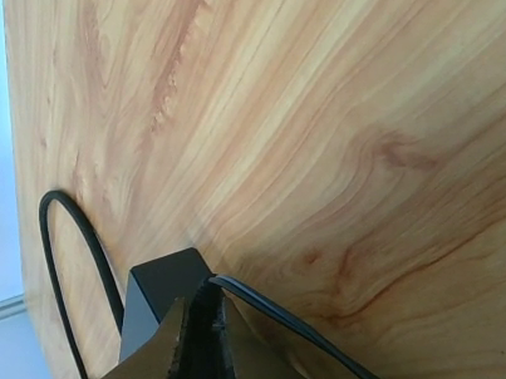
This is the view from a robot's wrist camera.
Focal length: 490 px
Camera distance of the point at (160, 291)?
158 mm.
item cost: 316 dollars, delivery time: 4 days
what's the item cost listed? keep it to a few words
316 dollars
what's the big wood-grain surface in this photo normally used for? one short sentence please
it's normally used for putting things on, like a table or desk top.
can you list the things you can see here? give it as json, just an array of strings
["wood-grain surface", "black cable", "dark boxy object"]
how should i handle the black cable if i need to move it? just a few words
gently, without yanking or kinking it
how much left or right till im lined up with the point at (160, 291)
Left by 15 mm.
